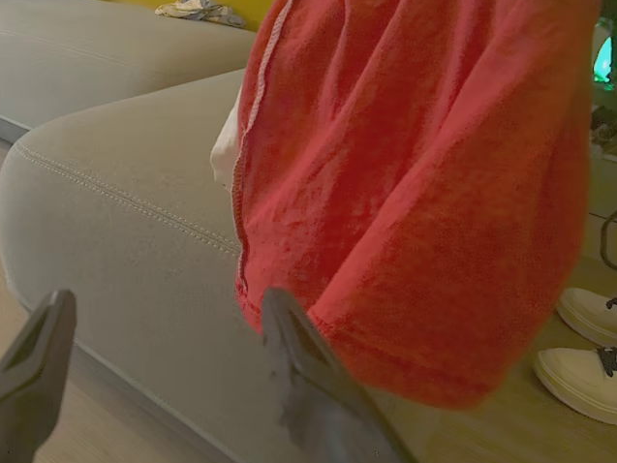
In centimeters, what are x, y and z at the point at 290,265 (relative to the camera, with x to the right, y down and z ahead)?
(-1.0, 1.7, 24.2)

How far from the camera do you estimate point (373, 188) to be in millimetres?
231

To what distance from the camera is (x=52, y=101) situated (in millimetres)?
992

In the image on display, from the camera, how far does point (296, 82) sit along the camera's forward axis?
0.823 feet

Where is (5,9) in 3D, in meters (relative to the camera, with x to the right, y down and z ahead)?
(-0.778, -0.592, 1.101)

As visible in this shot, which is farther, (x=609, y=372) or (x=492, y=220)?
(x=609, y=372)

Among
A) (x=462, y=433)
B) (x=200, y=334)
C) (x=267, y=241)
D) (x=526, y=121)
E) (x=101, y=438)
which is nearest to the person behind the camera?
(x=526, y=121)

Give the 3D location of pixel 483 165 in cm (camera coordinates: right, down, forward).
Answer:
(5.9, -2.3, 18.7)

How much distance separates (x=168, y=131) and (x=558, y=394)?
0.758m

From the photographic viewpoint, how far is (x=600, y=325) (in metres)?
1.005

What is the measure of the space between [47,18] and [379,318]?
48.19 inches

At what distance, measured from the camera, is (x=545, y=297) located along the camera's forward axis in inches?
7.92

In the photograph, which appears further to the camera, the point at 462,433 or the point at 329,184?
the point at 462,433

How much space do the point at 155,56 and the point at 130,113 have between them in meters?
0.401

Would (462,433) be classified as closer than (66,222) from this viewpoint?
No

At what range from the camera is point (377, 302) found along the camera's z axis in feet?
0.583

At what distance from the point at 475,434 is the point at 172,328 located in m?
0.532

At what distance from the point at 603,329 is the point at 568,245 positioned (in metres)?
0.917

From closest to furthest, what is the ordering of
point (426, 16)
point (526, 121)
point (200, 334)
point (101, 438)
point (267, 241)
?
point (526, 121), point (426, 16), point (267, 241), point (200, 334), point (101, 438)

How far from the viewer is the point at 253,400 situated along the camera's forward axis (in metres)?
0.429

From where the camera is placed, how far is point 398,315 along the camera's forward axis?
0.585 ft

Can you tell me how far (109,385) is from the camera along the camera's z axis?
2.078 ft

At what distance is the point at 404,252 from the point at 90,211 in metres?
0.387
